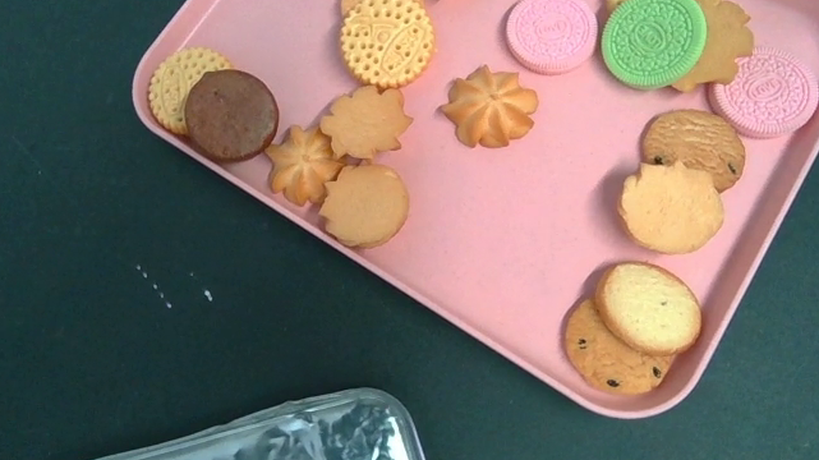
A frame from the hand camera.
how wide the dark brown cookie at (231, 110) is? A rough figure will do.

That'd be about 4 cm.

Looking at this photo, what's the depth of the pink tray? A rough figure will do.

About 25 cm from the camera.

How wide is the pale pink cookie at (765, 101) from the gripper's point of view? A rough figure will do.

It's about 4 cm across.

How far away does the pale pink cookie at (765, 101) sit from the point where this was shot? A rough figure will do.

It's 25 cm away.

